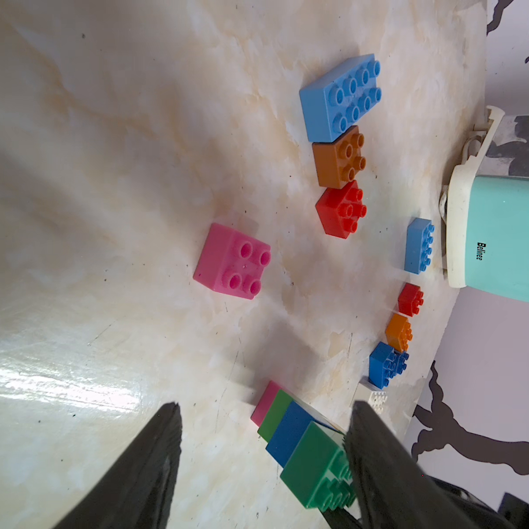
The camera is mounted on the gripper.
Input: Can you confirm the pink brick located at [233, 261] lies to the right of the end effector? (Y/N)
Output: N
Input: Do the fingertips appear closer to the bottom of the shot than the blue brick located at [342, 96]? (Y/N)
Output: Y
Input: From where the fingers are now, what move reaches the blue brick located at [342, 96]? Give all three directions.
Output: Right 4.9 centimetres, then up 8.7 centimetres, then forward 13.6 centimetres
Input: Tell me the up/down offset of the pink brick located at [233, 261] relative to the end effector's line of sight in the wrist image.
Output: Up 1.7 centimetres
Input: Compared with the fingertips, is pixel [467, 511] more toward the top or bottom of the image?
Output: Bottom
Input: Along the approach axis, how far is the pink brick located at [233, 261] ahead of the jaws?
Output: ~7.1 centimetres
